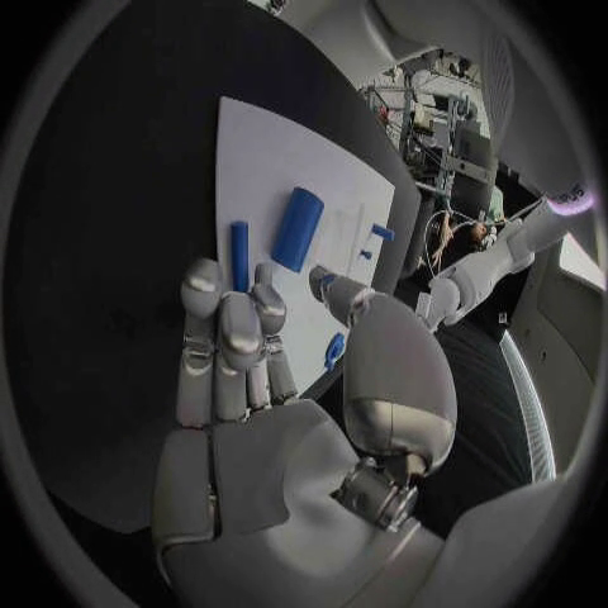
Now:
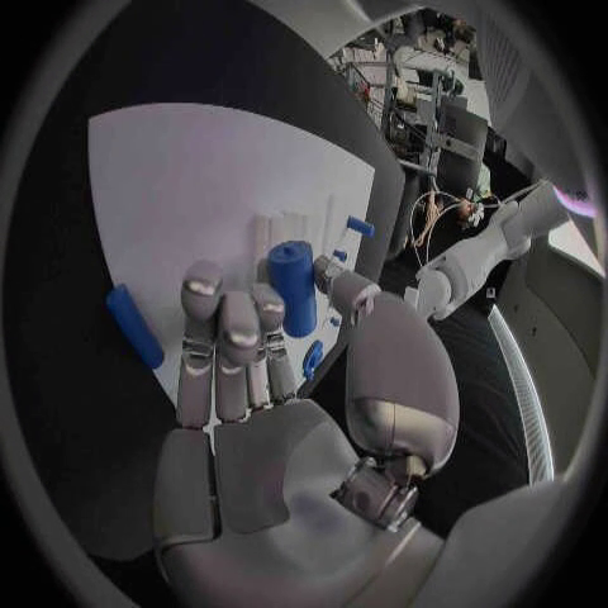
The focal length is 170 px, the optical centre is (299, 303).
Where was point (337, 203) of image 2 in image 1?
[364, 211]
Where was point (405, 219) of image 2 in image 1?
[420, 237]
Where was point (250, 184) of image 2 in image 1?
[309, 184]
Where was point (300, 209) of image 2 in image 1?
[339, 211]
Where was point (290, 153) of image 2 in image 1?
[335, 168]
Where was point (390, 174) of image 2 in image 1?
[407, 192]
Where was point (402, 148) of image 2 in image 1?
[418, 171]
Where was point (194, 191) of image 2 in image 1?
[275, 180]
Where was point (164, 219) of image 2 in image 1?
[253, 193]
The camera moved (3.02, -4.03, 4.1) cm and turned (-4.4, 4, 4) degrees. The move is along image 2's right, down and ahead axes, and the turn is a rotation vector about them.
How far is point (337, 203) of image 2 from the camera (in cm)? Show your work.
In image 1: (364, 211)
Lens distortion: too large to triangulate
Depth by eye: about 21.7 cm
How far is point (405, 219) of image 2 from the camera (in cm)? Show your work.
In image 1: (420, 237)
Lens distortion: too large to triangulate
Depth by eye: about 120.6 cm
